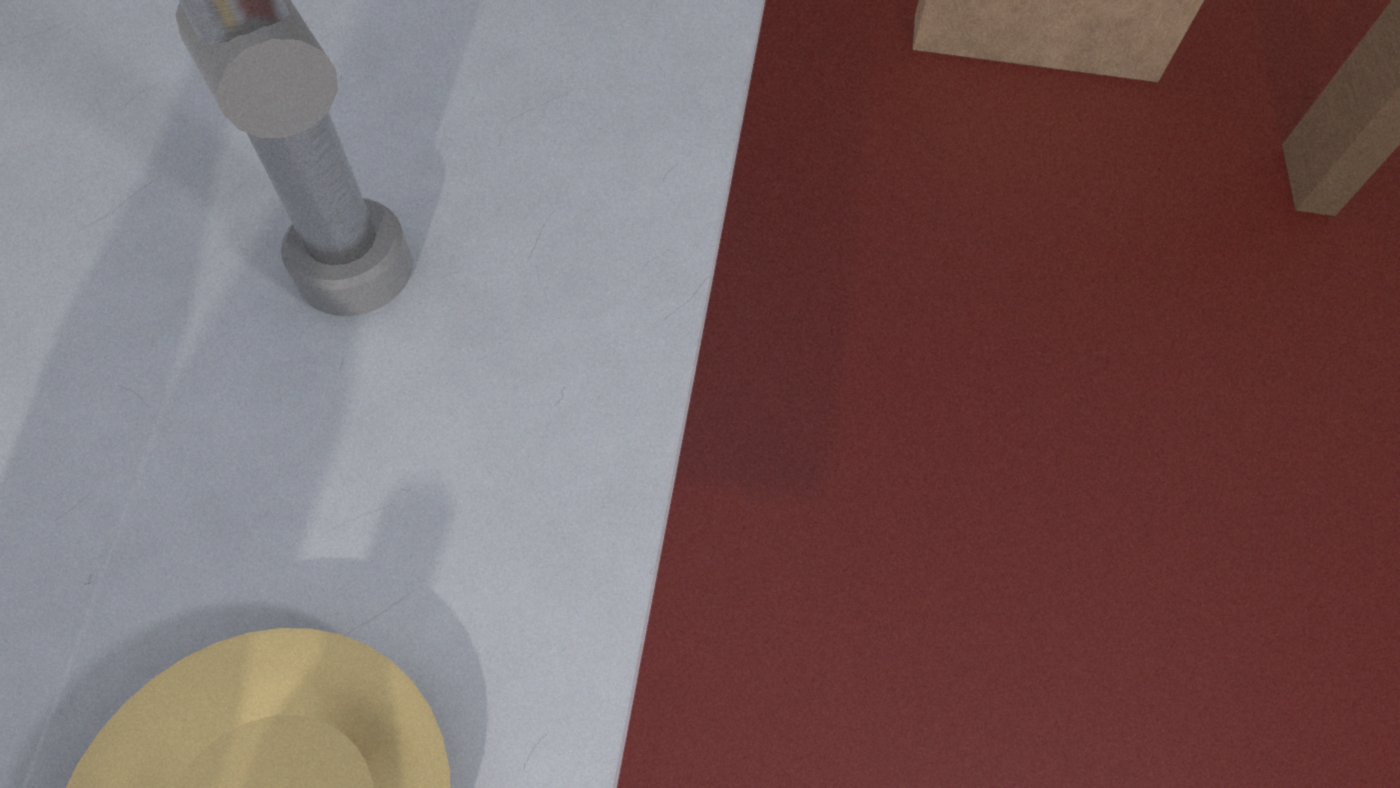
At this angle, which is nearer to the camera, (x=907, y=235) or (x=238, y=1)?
(x=238, y=1)

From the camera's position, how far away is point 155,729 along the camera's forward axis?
46.2 cm

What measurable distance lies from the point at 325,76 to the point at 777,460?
3.553ft

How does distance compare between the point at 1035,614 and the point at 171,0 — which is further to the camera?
the point at 1035,614

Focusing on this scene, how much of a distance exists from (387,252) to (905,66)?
1577 mm

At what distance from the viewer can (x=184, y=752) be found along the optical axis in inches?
18.27

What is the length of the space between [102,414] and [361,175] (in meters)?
0.222

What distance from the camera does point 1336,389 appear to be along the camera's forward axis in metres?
1.571

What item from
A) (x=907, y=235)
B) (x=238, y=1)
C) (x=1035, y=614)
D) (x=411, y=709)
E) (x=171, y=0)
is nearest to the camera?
(x=238, y=1)

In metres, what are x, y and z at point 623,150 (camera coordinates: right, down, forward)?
(-0.054, -0.172, 0.680)

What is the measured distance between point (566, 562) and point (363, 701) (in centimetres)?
12.1

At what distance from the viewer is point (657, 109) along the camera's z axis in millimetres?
702

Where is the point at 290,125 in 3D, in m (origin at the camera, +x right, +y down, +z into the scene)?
(-0.201, -0.132, 0.474)

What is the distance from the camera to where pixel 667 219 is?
2.131 feet

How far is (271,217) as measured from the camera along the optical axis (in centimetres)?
64.0

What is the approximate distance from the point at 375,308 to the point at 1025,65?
1.702 m

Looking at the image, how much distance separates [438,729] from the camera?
1.505ft

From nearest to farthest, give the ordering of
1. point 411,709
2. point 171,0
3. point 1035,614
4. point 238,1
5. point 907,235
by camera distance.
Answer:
point 238,1 → point 411,709 → point 171,0 → point 1035,614 → point 907,235

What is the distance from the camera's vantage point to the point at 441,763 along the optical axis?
451 mm

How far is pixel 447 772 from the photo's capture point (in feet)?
1.474

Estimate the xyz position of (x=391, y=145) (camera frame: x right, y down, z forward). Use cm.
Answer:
(-21.6, -17.4, 67.6)

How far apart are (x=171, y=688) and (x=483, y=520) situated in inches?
6.63

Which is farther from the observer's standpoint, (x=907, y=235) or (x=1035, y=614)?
(x=907, y=235)
